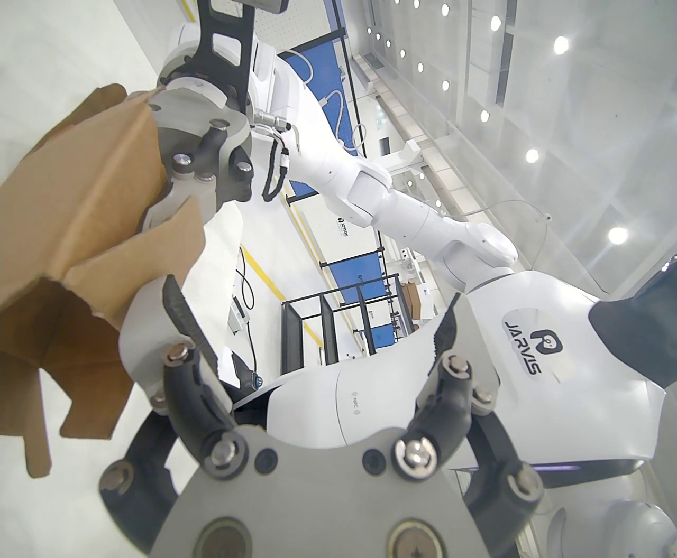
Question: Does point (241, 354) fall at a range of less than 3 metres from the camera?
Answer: Yes

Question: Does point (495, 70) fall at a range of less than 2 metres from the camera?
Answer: No

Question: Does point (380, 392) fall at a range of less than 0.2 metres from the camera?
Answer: No

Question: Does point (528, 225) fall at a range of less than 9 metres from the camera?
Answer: Yes

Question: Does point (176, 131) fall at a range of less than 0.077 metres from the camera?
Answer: No

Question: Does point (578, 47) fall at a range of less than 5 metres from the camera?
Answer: Yes

